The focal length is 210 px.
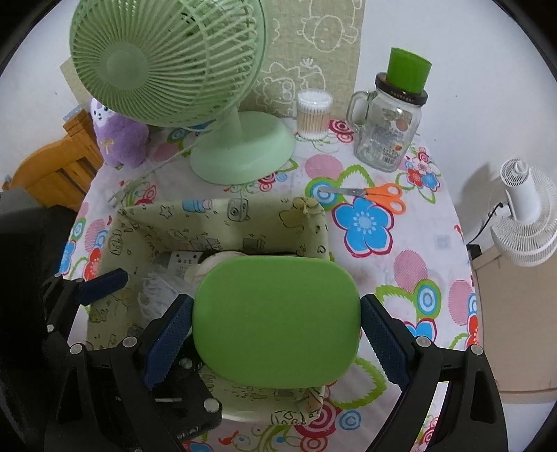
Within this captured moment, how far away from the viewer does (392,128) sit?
22.1cm

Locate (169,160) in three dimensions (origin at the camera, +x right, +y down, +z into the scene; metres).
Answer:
(-0.193, -0.138, 0.332)

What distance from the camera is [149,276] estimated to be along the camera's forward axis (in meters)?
0.210

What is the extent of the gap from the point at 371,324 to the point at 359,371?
0.456 feet

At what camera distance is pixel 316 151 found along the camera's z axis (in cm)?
31.8

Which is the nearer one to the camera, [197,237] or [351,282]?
[351,282]

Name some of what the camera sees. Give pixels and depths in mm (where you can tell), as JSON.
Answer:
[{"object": "green rounded box", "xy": [274, 319], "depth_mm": 102}, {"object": "basket", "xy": [216, 212], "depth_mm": 163}, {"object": "purple plush toy", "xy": [118, 138], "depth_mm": 276}, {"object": "green desk fan", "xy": [240, 153], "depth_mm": 295}, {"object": "white fan", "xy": [525, 216]}, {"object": "glass mug jar", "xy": [386, 128]}]

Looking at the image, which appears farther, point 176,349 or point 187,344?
point 187,344

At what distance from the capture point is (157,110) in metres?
0.149

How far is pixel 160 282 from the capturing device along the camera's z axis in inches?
8.16

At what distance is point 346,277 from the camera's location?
10.9 cm

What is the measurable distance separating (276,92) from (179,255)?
1.052 ft

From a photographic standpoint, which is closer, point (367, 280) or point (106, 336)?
point (106, 336)

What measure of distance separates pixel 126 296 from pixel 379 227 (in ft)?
0.997

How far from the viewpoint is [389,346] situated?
0.073 meters

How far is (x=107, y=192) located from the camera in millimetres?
317

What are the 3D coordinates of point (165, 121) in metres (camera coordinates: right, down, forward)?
(-0.115, -0.119, 0.174)

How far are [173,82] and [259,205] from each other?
12.4cm
